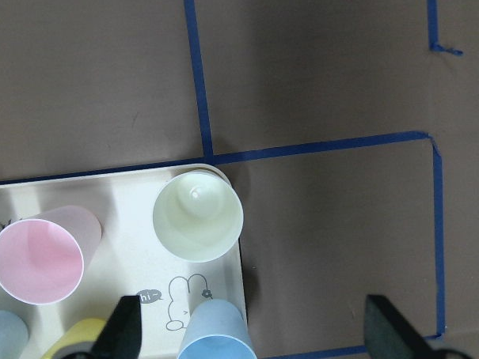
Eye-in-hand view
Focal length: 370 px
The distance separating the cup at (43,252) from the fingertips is 11.1 inches.
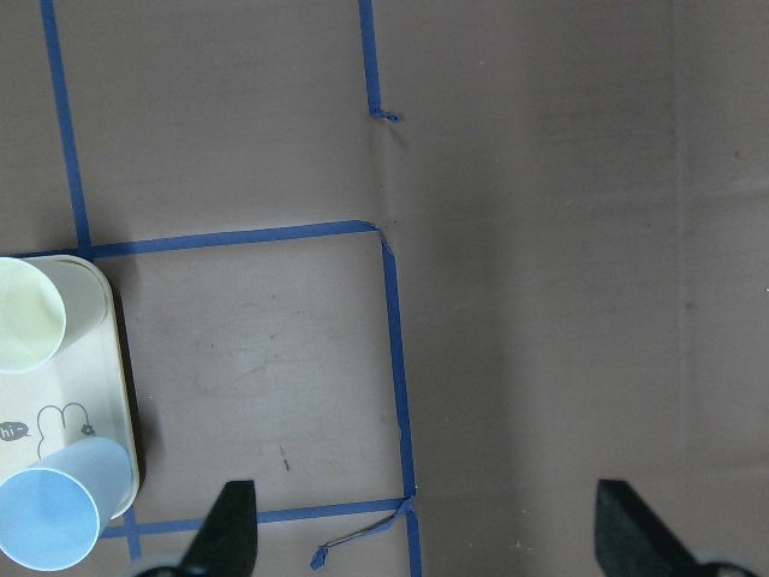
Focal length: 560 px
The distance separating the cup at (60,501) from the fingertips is 16.0 inches.
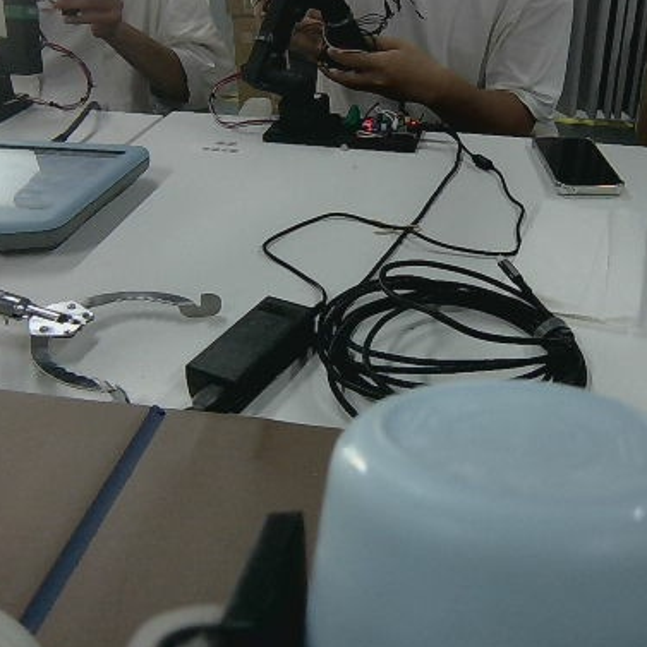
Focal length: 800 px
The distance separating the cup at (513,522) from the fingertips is 2.6 inches.
